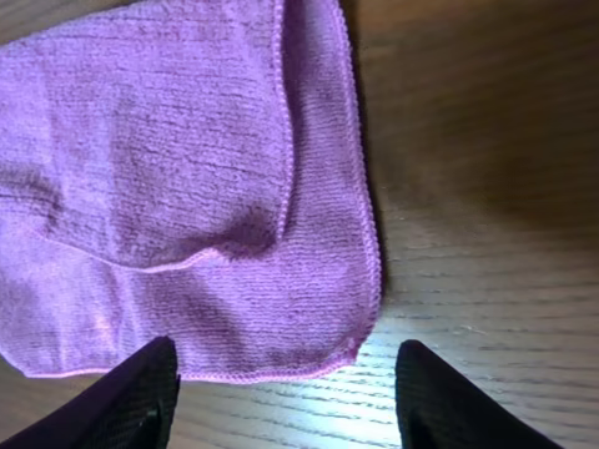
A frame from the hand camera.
the spot at (124, 129) depth value (cm): 19.2
distance camera to the spot at (555, 101) (cm): 12.8
less depth (the spot at (197, 381) vs the spot at (499, 362)): spot at (499, 362)
Euclidean distance the spot at (34, 217) to the spot at (184, 140) (cm): 10.7
camera range to the spot at (184, 140) (cm): 18.2
